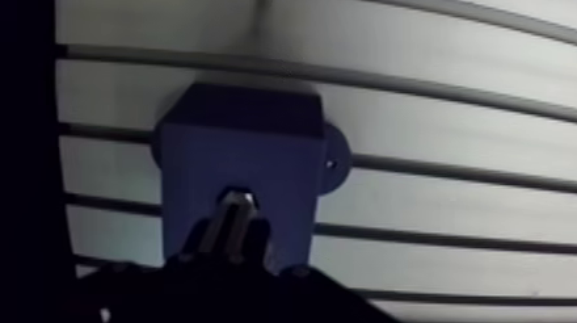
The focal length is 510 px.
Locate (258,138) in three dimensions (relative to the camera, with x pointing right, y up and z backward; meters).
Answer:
(-0.013, 0.010, -0.225)

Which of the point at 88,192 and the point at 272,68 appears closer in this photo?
the point at 272,68

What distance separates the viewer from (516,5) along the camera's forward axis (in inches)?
10.25

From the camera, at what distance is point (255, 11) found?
0.882 feet

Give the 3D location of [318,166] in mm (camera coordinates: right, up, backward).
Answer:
(13, -2, -230)

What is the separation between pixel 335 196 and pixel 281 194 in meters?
0.085

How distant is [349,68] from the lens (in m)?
0.282

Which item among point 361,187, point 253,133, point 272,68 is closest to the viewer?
point 253,133

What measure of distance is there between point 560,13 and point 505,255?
0.561 ft

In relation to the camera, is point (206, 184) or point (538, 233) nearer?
point (206, 184)

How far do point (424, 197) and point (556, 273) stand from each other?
5.25 inches

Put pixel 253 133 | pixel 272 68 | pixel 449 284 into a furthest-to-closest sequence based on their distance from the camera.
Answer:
pixel 449 284 > pixel 272 68 > pixel 253 133

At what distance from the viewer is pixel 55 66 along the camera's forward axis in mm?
283

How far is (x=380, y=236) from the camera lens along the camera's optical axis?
12.93 inches

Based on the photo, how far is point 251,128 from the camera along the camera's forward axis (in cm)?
22.9

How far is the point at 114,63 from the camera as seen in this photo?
282 mm

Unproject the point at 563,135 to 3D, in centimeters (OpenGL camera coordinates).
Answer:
(17.8, 1.8, -29.1)

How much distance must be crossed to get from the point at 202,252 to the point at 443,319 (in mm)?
273

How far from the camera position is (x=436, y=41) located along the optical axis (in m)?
0.272

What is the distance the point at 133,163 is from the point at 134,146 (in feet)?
0.038

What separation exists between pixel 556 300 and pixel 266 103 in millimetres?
278

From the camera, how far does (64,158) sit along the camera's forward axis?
0.307 meters

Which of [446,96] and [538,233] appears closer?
[446,96]
